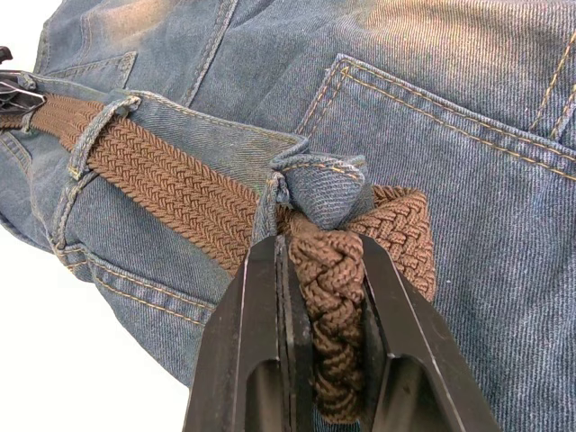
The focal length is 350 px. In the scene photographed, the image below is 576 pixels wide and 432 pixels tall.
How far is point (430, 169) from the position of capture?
0.12 metres

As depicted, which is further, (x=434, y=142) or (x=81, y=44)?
(x=81, y=44)

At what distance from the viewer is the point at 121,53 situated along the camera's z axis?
0.26m

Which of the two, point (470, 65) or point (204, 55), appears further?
point (204, 55)

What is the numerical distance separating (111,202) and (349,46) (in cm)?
12.4

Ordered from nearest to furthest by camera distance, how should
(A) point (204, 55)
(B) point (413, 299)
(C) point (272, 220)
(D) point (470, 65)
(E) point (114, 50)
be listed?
1. (B) point (413, 299)
2. (C) point (272, 220)
3. (D) point (470, 65)
4. (A) point (204, 55)
5. (E) point (114, 50)

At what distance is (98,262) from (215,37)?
140mm

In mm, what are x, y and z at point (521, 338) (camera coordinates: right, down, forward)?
(62, 34, 93)

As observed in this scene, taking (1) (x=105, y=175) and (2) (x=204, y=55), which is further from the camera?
(2) (x=204, y=55)

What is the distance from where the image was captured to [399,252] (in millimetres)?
91

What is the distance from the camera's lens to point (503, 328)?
0.10 m

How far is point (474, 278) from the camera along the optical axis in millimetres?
106

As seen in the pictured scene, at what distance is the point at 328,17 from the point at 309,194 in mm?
119

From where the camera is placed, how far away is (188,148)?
147 mm

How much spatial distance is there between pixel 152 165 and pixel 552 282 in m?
0.14

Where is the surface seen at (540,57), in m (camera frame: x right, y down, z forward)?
(0.087, -0.053, 0.121)

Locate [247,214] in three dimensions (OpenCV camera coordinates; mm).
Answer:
(-14, 1, 117)

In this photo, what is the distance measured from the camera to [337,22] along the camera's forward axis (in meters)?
0.17

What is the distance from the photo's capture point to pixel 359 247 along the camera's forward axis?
0.237 ft

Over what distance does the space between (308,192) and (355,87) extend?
0.07 meters

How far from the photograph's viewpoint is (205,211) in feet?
0.40

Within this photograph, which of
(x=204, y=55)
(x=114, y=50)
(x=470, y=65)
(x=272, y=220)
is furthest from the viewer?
(x=114, y=50)

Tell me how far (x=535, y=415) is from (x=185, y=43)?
0.24 metres
